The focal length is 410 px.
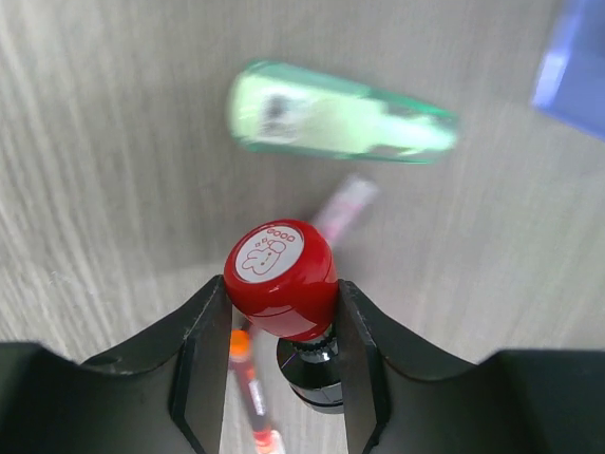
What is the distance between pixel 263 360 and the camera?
0.203 m

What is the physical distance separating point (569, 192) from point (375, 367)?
0.634ft

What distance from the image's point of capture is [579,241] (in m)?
0.244

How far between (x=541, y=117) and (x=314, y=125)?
114 mm

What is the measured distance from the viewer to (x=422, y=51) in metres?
0.146

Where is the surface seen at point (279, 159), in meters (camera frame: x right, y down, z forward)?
(-0.008, -0.024, 0.149)

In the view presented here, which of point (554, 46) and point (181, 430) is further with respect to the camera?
point (554, 46)

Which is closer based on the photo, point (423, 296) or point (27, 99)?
point (27, 99)

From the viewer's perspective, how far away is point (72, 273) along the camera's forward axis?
14.4 cm

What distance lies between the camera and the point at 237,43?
0.407 feet

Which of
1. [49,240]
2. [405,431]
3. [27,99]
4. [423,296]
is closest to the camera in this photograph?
[405,431]

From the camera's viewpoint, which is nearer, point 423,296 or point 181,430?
point 181,430

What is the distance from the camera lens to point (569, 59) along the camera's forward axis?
0.161 meters

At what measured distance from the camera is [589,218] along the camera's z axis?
9.27 inches

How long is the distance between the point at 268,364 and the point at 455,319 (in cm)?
11.4

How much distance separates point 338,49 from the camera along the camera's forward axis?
5.33 inches

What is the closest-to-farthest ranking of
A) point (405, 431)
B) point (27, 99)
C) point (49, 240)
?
point (405, 431), point (27, 99), point (49, 240)

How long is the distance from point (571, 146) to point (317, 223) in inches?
5.14

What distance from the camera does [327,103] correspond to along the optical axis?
0.130 metres

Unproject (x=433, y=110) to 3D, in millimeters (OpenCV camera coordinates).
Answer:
(48, -43, 154)

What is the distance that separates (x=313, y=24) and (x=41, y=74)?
7.9 cm

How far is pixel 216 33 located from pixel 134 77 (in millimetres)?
27

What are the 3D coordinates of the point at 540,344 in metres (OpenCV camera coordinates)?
(0.171, 0.085, 0.297)
